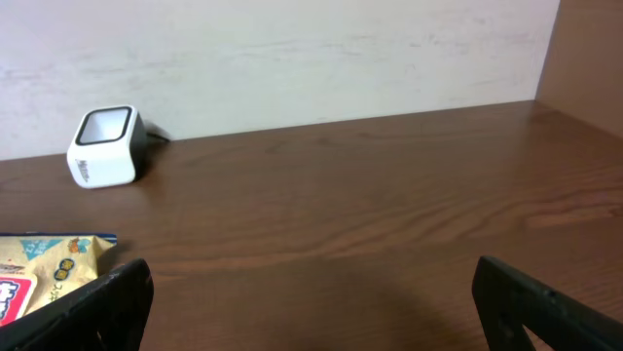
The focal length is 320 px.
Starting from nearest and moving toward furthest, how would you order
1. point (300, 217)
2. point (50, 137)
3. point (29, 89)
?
1. point (300, 217)
2. point (29, 89)
3. point (50, 137)

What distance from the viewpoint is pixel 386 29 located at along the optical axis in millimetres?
529

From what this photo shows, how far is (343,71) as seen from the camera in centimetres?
55.8

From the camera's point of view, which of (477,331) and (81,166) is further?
(81,166)

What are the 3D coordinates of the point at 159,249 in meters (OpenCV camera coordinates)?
(-0.166, 0.083, 0.348)

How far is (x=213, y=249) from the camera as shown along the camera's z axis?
1.122ft

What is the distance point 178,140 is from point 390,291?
1.544 feet

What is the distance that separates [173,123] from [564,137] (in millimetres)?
655

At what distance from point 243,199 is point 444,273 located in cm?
25.2

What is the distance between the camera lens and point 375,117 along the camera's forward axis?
0.610m

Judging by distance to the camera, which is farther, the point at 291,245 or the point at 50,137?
the point at 50,137

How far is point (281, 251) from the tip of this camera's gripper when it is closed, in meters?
0.244

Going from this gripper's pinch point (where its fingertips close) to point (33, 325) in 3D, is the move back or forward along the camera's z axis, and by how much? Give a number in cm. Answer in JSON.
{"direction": "back", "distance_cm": 3.4}

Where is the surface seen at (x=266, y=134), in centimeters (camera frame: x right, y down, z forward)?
(-7.9, -7.4, 58.4)

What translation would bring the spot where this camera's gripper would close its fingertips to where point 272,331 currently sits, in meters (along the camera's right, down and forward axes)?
(-0.030, 0.093, 0.162)

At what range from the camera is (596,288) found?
268mm

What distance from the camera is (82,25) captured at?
18.97 inches

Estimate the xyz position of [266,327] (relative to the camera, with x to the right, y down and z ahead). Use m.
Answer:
(-0.035, 0.126, 0.261)

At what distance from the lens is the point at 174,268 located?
1.059ft

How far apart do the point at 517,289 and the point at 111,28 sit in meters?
0.602

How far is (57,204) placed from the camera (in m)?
0.439

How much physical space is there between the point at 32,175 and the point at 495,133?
0.770m

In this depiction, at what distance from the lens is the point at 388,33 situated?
0.533 meters

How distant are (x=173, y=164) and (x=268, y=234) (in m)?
0.248

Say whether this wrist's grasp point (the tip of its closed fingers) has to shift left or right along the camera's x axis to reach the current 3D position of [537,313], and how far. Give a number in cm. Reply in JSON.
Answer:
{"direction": "right", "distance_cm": 5.2}

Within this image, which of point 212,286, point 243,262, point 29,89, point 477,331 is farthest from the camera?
point 29,89
